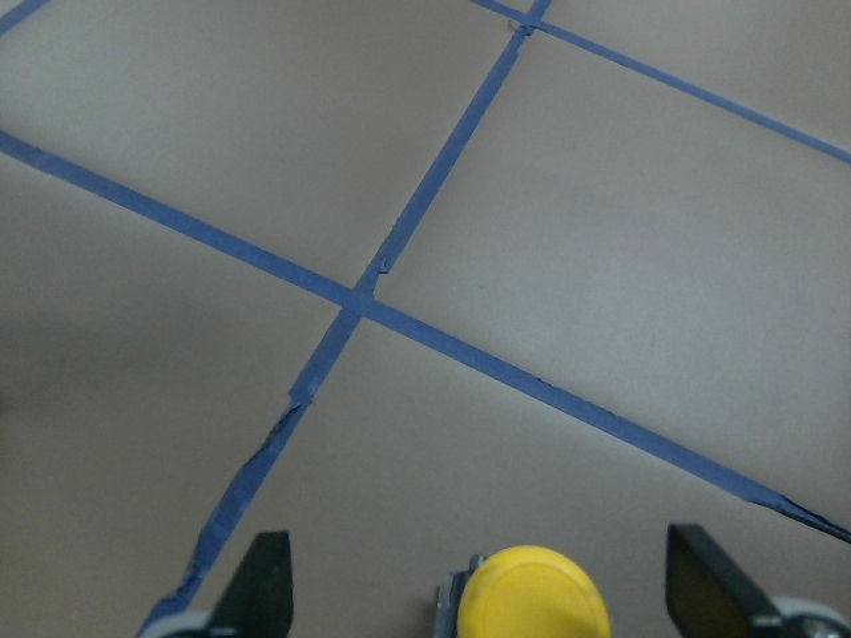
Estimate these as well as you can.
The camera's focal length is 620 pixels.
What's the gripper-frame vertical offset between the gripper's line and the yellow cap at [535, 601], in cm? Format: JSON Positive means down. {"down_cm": 0.9}
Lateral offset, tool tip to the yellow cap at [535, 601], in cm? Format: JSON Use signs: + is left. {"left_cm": -1.4}
